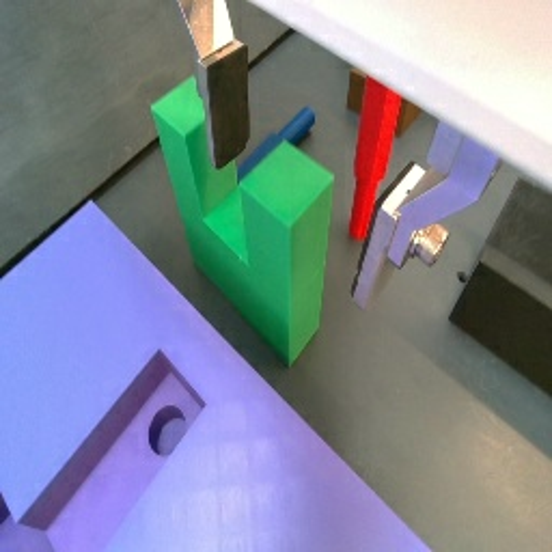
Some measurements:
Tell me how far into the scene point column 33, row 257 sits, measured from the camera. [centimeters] It's about 19.5 centimeters away.
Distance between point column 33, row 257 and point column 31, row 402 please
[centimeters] About 7.0 centimeters apart.
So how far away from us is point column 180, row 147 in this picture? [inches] Around 7.0 inches.
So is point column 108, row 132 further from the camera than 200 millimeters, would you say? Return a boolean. True
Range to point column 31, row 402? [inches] 6.2 inches, roughly.
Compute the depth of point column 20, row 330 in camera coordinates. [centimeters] Around 17.4 centimeters.
